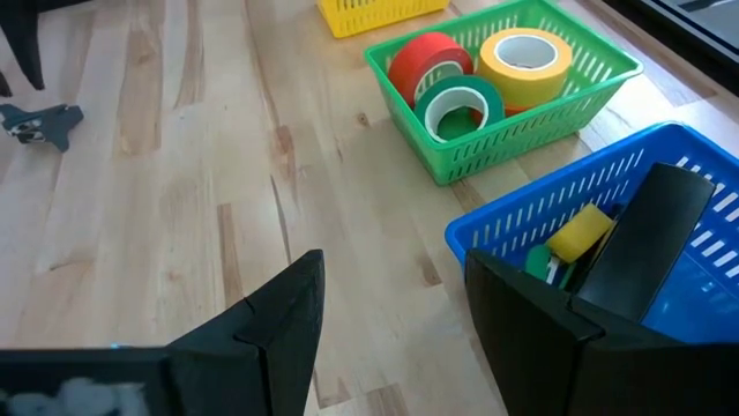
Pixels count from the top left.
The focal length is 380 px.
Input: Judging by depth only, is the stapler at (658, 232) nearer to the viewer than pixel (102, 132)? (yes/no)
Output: yes
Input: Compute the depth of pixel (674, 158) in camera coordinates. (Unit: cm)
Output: about 20.7 centimetres
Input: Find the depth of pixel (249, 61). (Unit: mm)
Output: about 379 millimetres
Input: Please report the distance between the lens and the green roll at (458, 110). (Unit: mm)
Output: about 288 millimetres
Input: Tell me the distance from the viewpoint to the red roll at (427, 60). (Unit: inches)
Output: about 10.1 inches
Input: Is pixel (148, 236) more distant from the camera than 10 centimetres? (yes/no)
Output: yes
